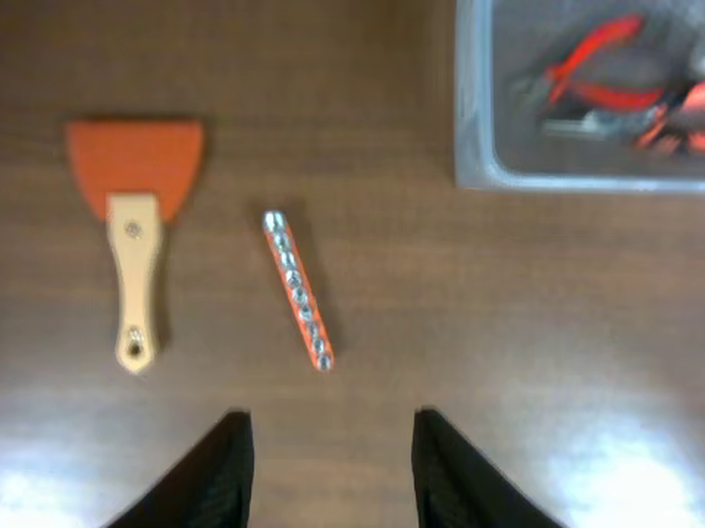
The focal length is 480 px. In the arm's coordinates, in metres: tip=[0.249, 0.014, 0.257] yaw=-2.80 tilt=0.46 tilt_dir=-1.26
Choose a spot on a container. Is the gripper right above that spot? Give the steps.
Container: at (503, 53)
Spot straight below the gripper: (329, 312)
Error right in the picture: about 0.130 m
Error up in the picture: about 0.200 m
Picture right, in the arm's axes = (cos(yaw), sin(yaw)) = (cos(-2.80), sin(-2.80)) = (-0.942, -0.335)
Picture up, in the arm's axes = (-sin(yaw), cos(yaw)) = (0.335, -0.942)
Move = error right * picture right + error up * picture up = 0.130 * (-0.942, -0.335) + 0.200 * (0.335, -0.942) = (-0.055, -0.232) m
Goal = tip + move = (0.249, 0.014) + (-0.055, -0.232) = (0.194, -0.218) m
Length of the move = sqrt((-0.055)^2 + (-0.232)^2) = 0.238 m
Lined up (within 0.02 m)? 0.238 >= 0.02, so no
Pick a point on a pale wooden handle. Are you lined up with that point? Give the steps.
Pale wooden handle: at (134, 222)
Spot straight below the gripper: (329, 312)
Error right in the picture: about -0.142 m
Error up in the picture: about 0.065 m
Picture right, in the arm's axes = (cos(yaw), sin(yaw)) = (cos(-2.80), sin(-2.80)) = (-0.942, -0.335)
Picture up, in the arm's axes = (-sin(yaw), cos(yaw)) = (0.335, -0.942)
Move = error right * picture right + error up * picture up = -0.142 * (-0.942, -0.335) + 0.065 * (0.335, -0.942) = (0.156, -0.014) m
Goal = tip + move = (0.249, 0.014) + (0.156, -0.014) = (0.405, 0.000) m
Length of the move = sqrt(0.156^2 + (-0.014)^2) = 0.157 m
Lined up (within 0.02 m)? 0.157 >= 0.02, so no
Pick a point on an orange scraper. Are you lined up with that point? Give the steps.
Orange scraper: at (134, 159)
Spot straight below the gripper: (329, 312)
Error right in the picture: about -0.143 m
Error up in the picture: about 0.111 m
Picture right, in the arm's axes = (cos(yaw), sin(yaw)) = (cos(-2.80), sin(-2.80)) = (-0.942, -0.335)
Picture up, in the arm's axes = (-sin(yaw), cos(yaw)) = (0.335, -0.942)
Move = error right * picture right + error up * picture up = -0.143 * (-0.942, -0.335) + 0.111 * (0.335, -0.942) = (0.172, -0.057) m
Goal = tip + move = (0.249, 0.014) + (0.172, -0.057) = (0.421, -0.043) m
Length of the move = sqrt(0.172^2 + (-0.057)^2) = 0.181 m
Lined up (within 0.02 m)? 0.181 >= 0.02, so no
